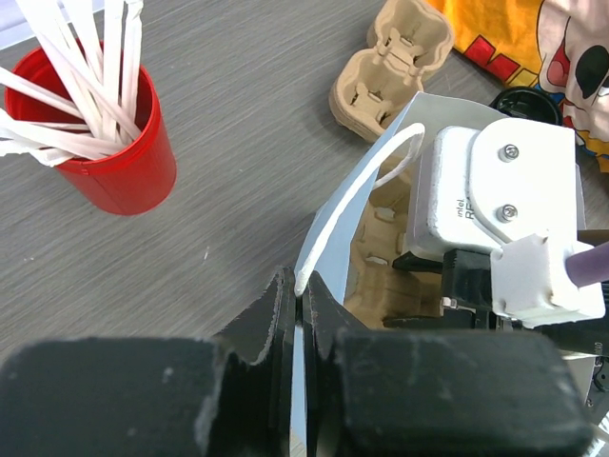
Let me know the depth of the spot at column 345, row 72. Use cm. Digits only.
Answer:
44.2
Checking: how far is the spot at column 345, row 72 from the spot at column 22, row 108? Use cm. Digits only.
Answer:
32.3
Find the depth of the spot at column 142, row 122. Use cm. Digits only.
Answer:
34.8
